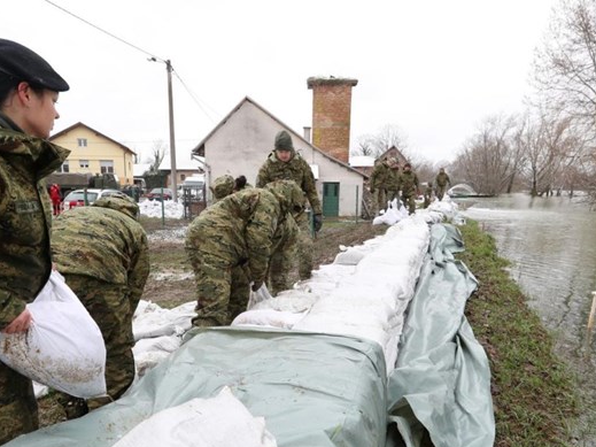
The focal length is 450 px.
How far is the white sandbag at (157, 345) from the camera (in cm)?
300.2
